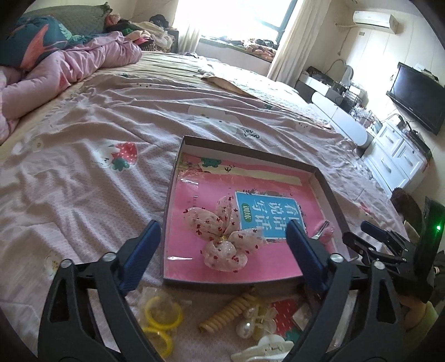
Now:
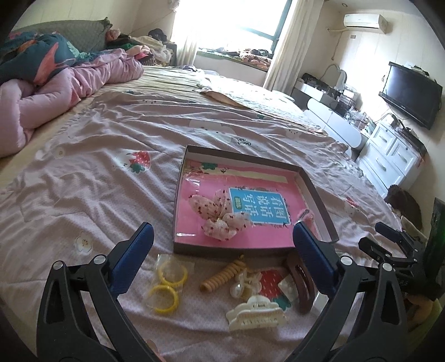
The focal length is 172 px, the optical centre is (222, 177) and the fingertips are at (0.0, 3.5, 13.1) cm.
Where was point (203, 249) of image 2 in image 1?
[204, 284]
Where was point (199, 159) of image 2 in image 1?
[198, 153]
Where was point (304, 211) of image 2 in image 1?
[323, 224]
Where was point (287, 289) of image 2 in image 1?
[302, 321]
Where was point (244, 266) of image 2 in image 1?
[256, 301]
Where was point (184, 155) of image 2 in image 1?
[180, 148]
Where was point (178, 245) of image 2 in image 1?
[169, 280]
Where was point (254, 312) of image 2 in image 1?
[267, 358]
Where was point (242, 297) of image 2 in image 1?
[252, 337]
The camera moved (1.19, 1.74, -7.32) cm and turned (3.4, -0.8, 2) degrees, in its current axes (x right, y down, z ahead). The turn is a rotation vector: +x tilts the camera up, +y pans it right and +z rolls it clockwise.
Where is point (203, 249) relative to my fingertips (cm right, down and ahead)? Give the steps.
Match in image 1: (204, 284)
Lens distortion: too large to triangulate
Estimated depth ≈ 20.4 cm
Right of the camera ≈ -2.3 cm
Down from the camera ≈ 9.1 cm
From the fingertips = (right, down, depth) - fingertips = (-2.3, 9.1, 20.4) - (0.0, 3.5, 13.1) = (-2.3, 5.6, 7.3) cm
Between the fingers? no
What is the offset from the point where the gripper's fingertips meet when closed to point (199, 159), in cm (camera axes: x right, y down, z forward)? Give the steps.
Match in image 1: (198, 153)
Lens distortion: small
With the camera's turn undone = (198, 153) rotated by (-3.4, 0.8, -2) degrees = (200, 164)
Disparity in y = 164 - 159 = 5 px, too small to triangulate
Estimated depth ≈ 37.8 cm
Right of the camera ≈ -5.0 cm
Down from the camera ≈ -4.1 cm
From the fingertips = (right, down, depth) - fingertips = (-5.0, -4.1, 37.8) - (0.0, 3.5, 13.1) = (-5.0, -7.6, 24.7) cm
Between the fingers? no
